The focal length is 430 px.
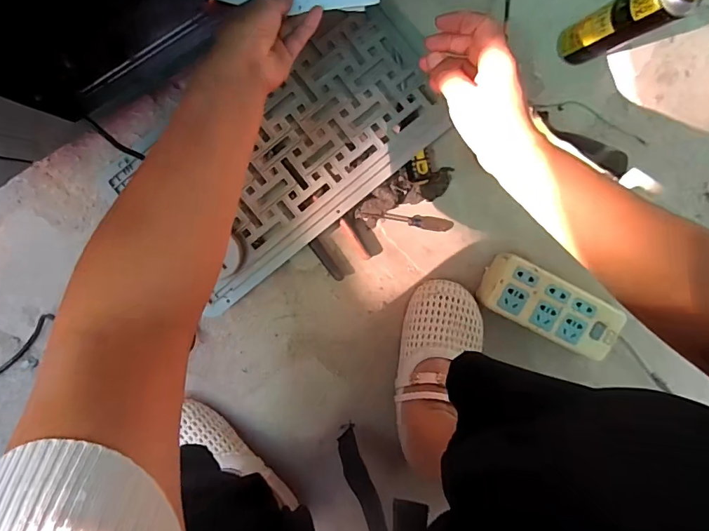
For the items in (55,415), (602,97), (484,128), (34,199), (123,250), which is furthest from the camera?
(602,97)

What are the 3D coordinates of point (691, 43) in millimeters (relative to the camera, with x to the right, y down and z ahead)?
(456, -306, 620)

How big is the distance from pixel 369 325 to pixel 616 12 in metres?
0.463

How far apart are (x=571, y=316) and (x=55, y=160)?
0.688 m

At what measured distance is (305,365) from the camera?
593 millimetres

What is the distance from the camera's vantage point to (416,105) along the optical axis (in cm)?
52.6

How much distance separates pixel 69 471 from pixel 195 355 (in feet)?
1.340

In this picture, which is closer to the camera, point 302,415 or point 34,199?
point 34,199

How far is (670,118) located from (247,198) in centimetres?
59.1

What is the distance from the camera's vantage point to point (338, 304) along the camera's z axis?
0.589m

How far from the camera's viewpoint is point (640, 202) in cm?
32.6

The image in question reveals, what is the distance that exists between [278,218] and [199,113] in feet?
0.824

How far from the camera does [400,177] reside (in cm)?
56.0

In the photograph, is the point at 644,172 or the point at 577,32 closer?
the point at 577,32

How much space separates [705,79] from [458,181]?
1.249ft

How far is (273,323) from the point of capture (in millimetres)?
573

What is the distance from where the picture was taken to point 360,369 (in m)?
0.606

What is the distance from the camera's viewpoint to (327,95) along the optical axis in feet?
1.679

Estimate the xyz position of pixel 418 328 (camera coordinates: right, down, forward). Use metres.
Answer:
(0.081, 0.083, 0.595)

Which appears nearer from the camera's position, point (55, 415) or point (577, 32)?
point (55, 415)

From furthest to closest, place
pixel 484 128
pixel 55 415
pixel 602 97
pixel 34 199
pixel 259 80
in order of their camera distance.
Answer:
pixel 602 97 → pixel 34 199 → pixel 484 128 → pixel 259 80 → pixel 55 415

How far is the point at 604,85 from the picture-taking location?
0.604m

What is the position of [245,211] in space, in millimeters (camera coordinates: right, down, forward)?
(-138, -69, 519)
